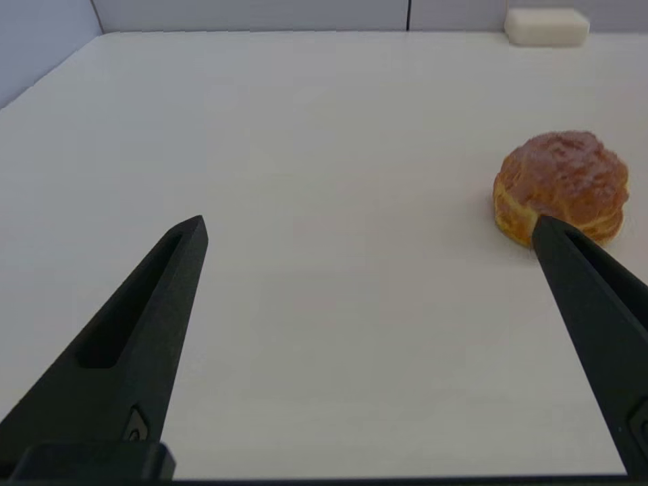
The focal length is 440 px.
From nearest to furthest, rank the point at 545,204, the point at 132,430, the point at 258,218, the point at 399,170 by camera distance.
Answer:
the point at 132,430, the point at 545,204, the point at 258,218, the point at 399,170

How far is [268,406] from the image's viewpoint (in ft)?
0.624

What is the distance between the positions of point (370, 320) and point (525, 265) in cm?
10.0

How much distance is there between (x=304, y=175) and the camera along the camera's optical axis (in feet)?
1.069

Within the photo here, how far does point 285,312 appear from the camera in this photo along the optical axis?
0.752 ft

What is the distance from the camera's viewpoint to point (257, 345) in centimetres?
21.5

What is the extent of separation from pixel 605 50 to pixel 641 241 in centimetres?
36.9

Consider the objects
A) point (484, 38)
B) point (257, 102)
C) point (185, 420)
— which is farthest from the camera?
point (484, 38)

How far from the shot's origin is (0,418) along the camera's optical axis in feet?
0.628

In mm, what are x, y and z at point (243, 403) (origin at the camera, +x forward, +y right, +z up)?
(192, -35, -71)

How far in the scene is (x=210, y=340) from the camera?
0.714 ft

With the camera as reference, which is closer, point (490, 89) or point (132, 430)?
point (132, 430)

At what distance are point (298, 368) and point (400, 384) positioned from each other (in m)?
0.048

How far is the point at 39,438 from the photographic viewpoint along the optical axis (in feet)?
0.207

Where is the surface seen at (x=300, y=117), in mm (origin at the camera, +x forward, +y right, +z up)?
(397, -21, 113)

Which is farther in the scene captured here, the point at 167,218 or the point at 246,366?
the point at 167,218

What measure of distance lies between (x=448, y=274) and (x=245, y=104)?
0.892ft

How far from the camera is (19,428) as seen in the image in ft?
0.212

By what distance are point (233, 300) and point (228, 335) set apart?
0.024m

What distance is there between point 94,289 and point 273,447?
14.0cm

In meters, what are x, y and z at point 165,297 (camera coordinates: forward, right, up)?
(0.091, -0.033, -0.011)

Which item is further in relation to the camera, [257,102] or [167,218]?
[257,102]

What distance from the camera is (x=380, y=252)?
0.856ft
